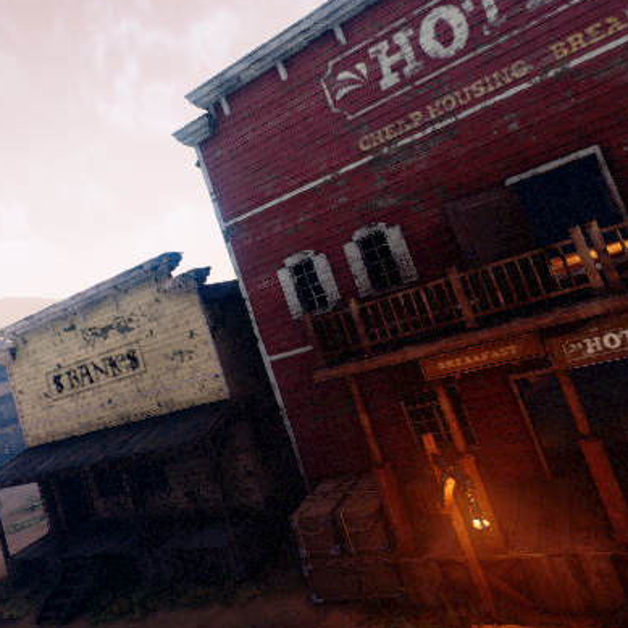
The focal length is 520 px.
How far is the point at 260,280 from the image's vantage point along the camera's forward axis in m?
14.3

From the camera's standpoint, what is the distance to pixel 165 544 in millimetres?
14753

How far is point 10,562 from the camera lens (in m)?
17.6

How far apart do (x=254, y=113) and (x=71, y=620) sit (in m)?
14.7

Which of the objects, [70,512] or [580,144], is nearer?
[580,144]

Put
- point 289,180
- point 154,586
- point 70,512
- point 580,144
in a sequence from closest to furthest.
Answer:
point 580,144 → point 289,180 → point 154,586 → point 70,512

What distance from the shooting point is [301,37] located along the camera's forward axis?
12610 mm

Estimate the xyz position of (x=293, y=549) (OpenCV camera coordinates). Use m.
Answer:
(-0.67, 6.19, 14.51)

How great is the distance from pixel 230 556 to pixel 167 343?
20.2 feet

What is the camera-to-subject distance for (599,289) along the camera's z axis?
8.53 metres

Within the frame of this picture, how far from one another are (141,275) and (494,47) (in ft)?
36.8

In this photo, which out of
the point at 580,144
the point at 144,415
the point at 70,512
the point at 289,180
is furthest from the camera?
the point at 70,512

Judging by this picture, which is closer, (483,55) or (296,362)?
(483,55)

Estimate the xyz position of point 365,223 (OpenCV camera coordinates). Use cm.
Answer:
(121, -229, 1296)

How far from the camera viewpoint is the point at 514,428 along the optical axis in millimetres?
12459

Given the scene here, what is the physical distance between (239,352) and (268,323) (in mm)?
2290

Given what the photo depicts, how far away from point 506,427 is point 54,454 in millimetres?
14008

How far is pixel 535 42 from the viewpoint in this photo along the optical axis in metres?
11.0

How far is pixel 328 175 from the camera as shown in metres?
13.1

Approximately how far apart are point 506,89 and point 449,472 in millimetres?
7987

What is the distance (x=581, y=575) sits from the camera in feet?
31.4

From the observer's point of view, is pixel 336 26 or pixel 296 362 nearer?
pixel 336 26

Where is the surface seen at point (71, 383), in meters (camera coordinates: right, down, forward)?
(-8.75, 2.49, 17.85)
